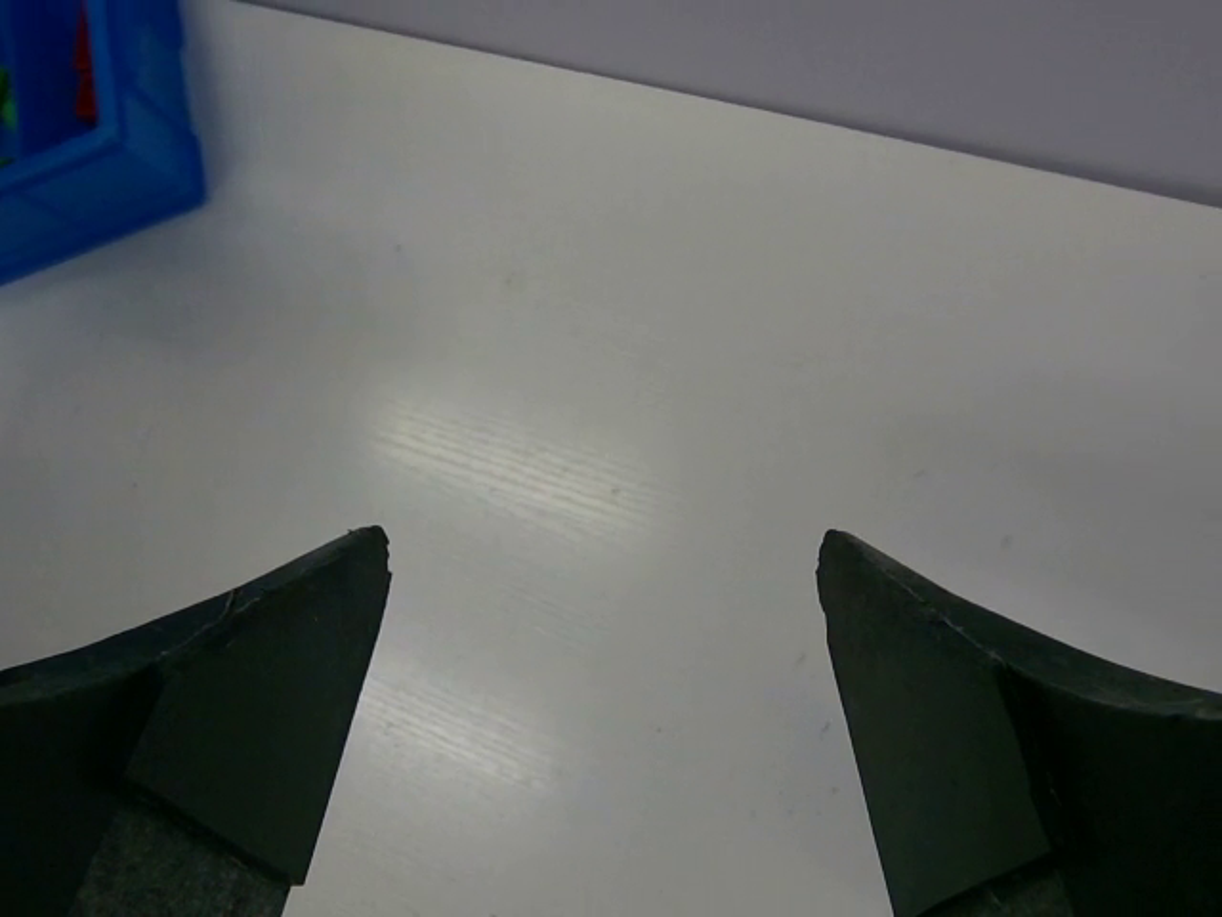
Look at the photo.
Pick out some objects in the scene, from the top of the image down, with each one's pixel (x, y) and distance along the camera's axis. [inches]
1. red object: [86, 102], 20.8 in
2. blue plastic bin: [69, 188], 18.5 in

